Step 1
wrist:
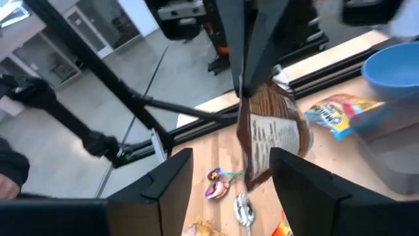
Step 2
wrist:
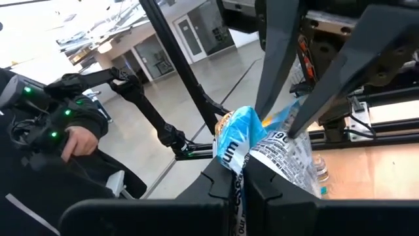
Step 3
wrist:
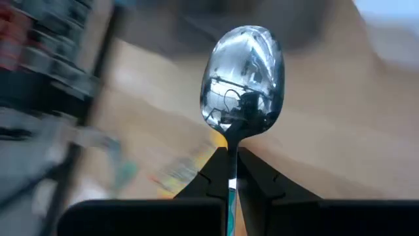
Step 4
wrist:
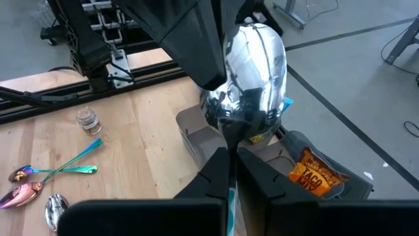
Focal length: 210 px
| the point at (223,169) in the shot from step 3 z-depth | 7.7cm |
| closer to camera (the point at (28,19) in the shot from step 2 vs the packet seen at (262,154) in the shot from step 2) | The packet seen at (262,154) in the shot from step 2 |
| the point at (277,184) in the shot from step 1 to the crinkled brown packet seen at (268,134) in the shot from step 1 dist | 3.7cm |
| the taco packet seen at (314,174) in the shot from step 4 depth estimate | 36.0cm |
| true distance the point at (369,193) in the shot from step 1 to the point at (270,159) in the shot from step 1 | 5.2cm |
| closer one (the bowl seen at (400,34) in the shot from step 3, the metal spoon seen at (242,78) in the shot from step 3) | The metal spoon |
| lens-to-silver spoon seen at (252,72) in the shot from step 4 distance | 9.5cm |
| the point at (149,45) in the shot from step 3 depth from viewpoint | 33.1cm |
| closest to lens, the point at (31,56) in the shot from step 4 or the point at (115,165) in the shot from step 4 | The point at (115,165) in the shot from step 4 |
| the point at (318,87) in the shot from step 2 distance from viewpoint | 12.2cm |
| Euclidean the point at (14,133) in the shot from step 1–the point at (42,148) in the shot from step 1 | 92.4cm |
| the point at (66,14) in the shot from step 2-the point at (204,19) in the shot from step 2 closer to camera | The point at (66,14) in the shot from step 2 |
